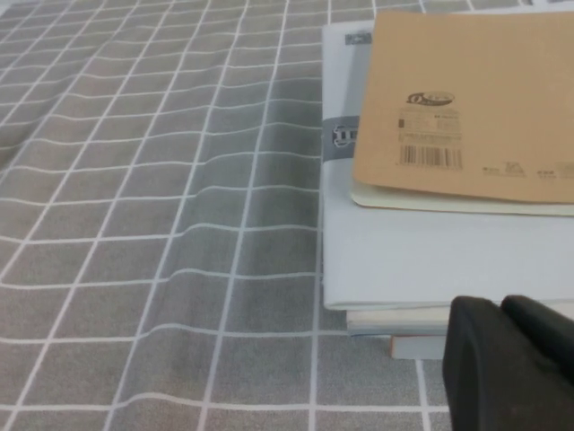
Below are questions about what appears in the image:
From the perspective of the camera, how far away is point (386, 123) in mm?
289

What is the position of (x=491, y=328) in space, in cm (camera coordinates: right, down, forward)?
(3.7, 1.9, 9.8)

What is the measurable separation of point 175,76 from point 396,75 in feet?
0.903

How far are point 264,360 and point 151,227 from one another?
5.40 inches

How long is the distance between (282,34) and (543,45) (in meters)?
0.295

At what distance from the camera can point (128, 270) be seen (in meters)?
0.333

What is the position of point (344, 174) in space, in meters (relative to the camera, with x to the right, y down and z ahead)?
(0.033, -0.025, 0.281)

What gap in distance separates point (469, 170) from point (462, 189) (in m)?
0.015

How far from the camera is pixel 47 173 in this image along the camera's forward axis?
428 millimetres

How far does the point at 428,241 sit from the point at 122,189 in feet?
0.794

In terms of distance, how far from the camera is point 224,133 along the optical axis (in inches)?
17.11

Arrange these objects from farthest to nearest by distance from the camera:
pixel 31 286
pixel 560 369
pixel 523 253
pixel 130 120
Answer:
pixel 130 120 → pixel 31 286 → pixel 523 253 → pixel 560 369

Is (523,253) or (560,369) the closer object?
(560,369)

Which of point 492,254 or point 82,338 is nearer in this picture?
point 492,254

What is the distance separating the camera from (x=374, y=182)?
253 mm

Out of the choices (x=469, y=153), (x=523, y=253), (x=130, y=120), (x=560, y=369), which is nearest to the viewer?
(x=560, y=369)

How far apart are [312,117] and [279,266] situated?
16.4 cm

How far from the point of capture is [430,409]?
0.788ft

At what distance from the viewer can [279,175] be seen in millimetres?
380

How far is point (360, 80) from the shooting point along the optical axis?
14.00 inches

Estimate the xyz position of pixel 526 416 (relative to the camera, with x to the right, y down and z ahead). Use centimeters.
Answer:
(3.1, 2.5, 7.0)

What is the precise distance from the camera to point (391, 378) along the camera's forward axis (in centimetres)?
25.3

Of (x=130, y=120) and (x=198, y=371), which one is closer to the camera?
(x=198, y=371)
